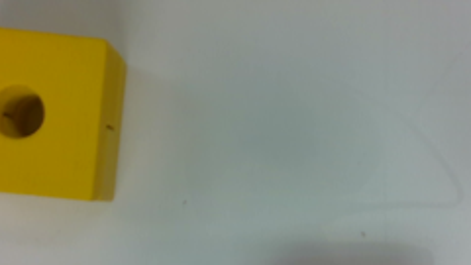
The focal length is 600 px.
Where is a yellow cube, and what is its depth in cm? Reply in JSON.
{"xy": [40, 95], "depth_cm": 18.0}
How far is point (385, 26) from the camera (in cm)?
21.2
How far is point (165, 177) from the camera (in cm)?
20.9
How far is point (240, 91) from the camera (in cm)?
21.0
